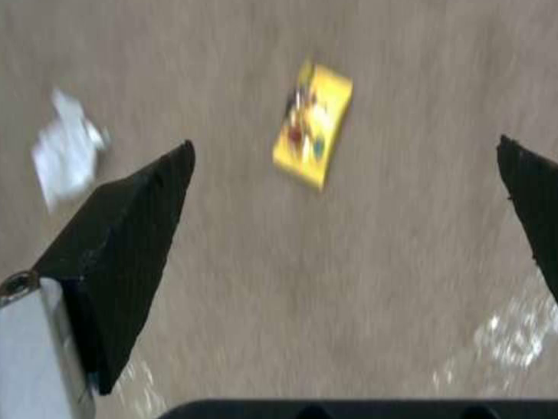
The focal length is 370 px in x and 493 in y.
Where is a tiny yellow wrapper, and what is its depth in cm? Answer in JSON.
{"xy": [313, 124], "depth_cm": 37.7}
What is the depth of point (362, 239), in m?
0.360
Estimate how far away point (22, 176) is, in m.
0.460
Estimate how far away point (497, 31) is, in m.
0.352
